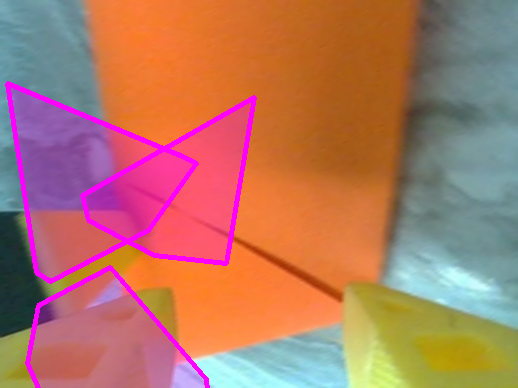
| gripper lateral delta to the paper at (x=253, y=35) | left 0.1 cm |
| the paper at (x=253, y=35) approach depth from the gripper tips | 4.3 cm |
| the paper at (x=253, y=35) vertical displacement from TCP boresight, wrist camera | up 4.2 cm |
